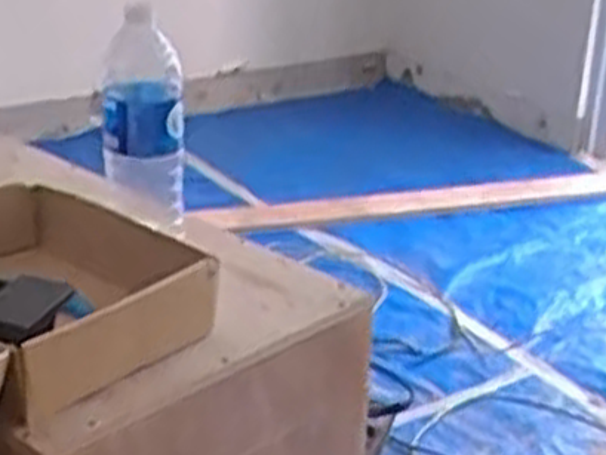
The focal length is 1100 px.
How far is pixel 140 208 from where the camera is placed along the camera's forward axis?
1099mm

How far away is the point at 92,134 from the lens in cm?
257.0

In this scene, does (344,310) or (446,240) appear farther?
(446,240)

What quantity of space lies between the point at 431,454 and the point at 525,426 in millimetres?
171

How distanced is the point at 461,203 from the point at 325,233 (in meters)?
0.30

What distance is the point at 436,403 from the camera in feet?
5.24

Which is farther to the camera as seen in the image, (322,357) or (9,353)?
(322,357)

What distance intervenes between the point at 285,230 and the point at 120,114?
45.72 inches

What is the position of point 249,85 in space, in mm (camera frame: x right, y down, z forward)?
(-141, -375, 2926)

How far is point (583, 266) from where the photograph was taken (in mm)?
2066

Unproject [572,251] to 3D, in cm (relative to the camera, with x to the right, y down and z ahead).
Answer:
(52.4, 4.6, 214.8)

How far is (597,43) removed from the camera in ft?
9.20

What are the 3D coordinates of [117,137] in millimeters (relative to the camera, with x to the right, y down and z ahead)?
(-177, -86, 1055)

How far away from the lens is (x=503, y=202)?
215.1 cm

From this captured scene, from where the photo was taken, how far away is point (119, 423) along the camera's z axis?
0.87 m

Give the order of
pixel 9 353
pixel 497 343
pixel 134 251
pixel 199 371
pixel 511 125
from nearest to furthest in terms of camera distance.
pixel 9 353, pixel 199 371, pixel 134 251, pixel 497 343, pixel 511 125

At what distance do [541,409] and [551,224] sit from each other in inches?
27.62

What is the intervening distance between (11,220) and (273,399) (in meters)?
0.32

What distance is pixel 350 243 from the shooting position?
83.36 inches

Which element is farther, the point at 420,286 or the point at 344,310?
the point at 420,286

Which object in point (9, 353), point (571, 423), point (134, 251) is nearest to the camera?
point (9, 353)

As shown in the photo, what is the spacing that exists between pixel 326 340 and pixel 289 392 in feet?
0.19

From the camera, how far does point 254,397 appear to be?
1.00 metres
